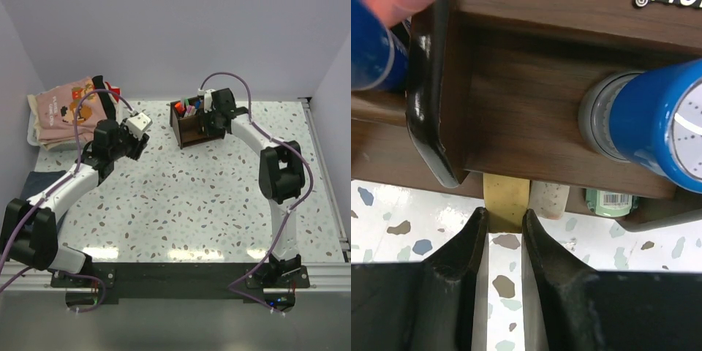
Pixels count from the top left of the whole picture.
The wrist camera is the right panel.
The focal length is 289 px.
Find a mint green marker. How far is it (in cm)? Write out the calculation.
Position in the image: (610, 198)
Endpoints: (585, 200), (632, 208)
Size in pixels = √((632 - 585)² + (208 - 200)²) = 48 px
Physical size ≈ 2.5 cm
Distance = focal length · physical size / size in pixels = 289 · 2.5 / 48 = 15.1 cm
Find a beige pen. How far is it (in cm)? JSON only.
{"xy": [506, 192], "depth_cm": 13.5}
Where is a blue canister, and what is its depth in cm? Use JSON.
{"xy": [685, 121], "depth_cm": 5.5}
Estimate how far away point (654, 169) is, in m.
0.065
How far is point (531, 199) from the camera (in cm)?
15.5
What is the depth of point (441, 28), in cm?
6.9
